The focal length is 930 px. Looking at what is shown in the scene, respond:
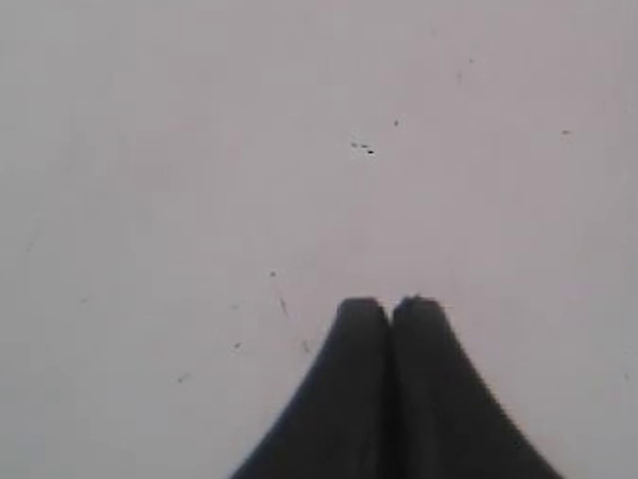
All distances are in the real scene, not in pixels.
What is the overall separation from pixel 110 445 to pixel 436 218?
116 mm

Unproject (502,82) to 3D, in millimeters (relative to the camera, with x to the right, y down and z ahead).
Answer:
(67, -57, 333)

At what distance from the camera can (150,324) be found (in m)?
0.286

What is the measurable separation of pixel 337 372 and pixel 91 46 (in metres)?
0.307

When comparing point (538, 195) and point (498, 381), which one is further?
point (538, 195)

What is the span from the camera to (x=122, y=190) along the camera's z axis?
1.059ft

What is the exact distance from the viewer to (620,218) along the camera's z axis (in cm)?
28.8

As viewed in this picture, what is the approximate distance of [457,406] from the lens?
0.090 meters

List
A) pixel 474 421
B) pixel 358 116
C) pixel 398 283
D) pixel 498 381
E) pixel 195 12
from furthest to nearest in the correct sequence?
pixel 195 12 > pixel 358 116 > pixel 398 283 > pixel 498 381 > pixel 474 421

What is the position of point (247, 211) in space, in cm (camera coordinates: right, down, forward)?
(-2.4, -0.9, 31.0)

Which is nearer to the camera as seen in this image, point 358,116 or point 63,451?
point 63,451

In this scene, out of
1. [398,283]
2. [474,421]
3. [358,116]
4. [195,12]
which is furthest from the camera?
[195,12]

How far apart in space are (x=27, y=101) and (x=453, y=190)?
0.168 m

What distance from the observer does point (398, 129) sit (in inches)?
12.75

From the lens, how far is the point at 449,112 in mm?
326

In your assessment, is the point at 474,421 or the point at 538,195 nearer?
the point at 474,421

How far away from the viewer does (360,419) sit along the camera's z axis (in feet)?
0.292

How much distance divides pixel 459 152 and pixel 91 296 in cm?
12.7

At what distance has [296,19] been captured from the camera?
0.370 meters

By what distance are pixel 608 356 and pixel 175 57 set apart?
0.201 m

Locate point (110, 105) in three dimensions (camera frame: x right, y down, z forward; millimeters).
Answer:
(-78, -51, 352)

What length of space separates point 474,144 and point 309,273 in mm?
74

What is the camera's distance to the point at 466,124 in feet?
1.056
